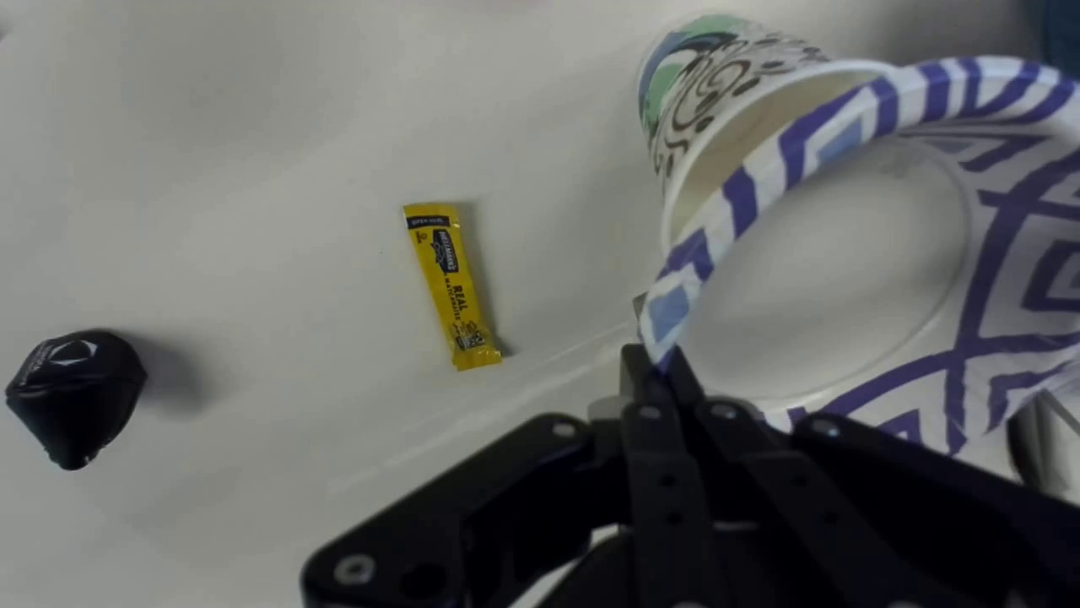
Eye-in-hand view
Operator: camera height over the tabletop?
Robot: 27.3 centimetres
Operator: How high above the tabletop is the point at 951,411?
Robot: 14.9 centimetres
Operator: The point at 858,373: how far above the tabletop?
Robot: 13.0 centimetres
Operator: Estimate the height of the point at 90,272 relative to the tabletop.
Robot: 0.0 centimetres
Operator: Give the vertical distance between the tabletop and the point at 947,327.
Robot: 13.1 centimetres
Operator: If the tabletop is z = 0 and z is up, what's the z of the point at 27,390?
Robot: 4.6 centimetres
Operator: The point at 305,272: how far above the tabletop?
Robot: 0.0 centimetres
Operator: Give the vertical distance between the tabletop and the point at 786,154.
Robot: 15.8 centimetres
